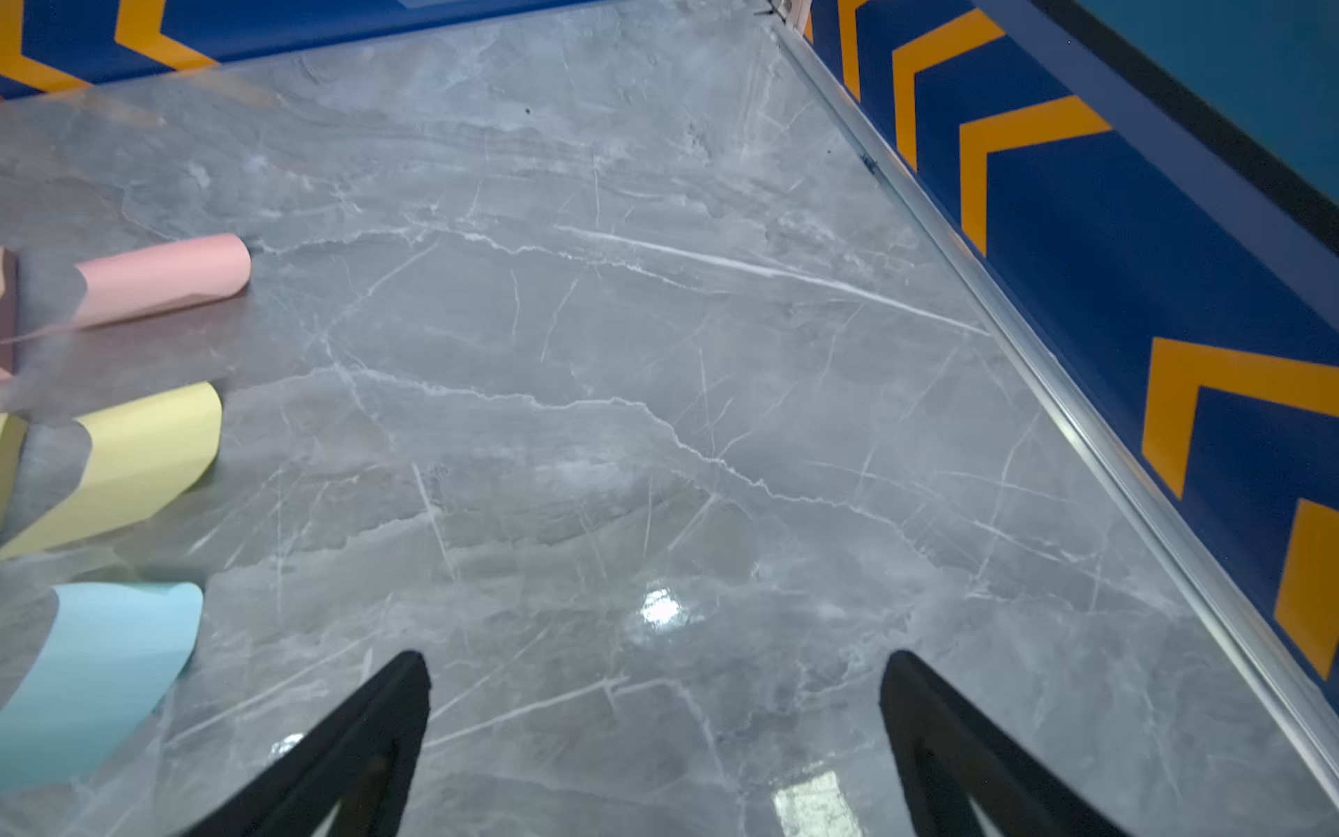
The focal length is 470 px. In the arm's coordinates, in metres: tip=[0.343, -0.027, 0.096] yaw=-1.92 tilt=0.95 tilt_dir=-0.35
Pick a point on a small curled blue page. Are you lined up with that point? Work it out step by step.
Small curled blue page: at (118, 646)
Going straight down, the gripper lands at: (655, 676)
Error right in the picture ~ -0.192 m
Error up in the picture ~ 0.005 m
Picture right, in the arm's axes = (cos(yaw), sin(yaw)) = (cos(-1.92), sin(-1.92)) = (-0.342, -0.940)
Picture up, in the arm's axes = (-sin(yaw), cos(yaw)) = (0.940, -0.342)
Move = error right * picture right + error up * picture up = -0.192 * (-0.342, -0.940) + 0.005 * (0.940, -0.342) = (0.070, 0.179) m
Target = tip + move = (0.343, -0.027) + (0.070, 0.179) = (0.413, 0.152) m
Distance to move = sqrt(0.070**2 + 0.179**2) = 0.192 m
Lined up (within 0.02 m)? 0.192 >= 0.02, so no
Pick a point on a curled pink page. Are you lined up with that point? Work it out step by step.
Curled pink page: at (178, 274)
Going straight down, the gripper lands at: (655, 676)
Error right in the picture ~ -0.234 m
Error up in the picture ~ 0.158 m
Picture right, in the arm's axes = (cos(yaw), sin(yaw)) = (cos(-1.92), sin(-1.92)) = (-0.342, -0.940)
Picture up, in the arm's axes = (-sin(yaw), cos(yaw)) = (0.940, -0.342)
Move = error right * picture right + error up * picture up = -0.234 * (-0.342, -0.940) + 0.158 * (0.940, -0.342) = (0.229, 0.166) m
Target = tip + move = (0.343, -0.027) + (0.229, 0.166) = (0.572, 0.139) m
Distance to move = sqrt(0.229**2 + 0.166**2) = 0.283 m
Lined up (within 0.02 m)? 0.283 >= 0.02, so no
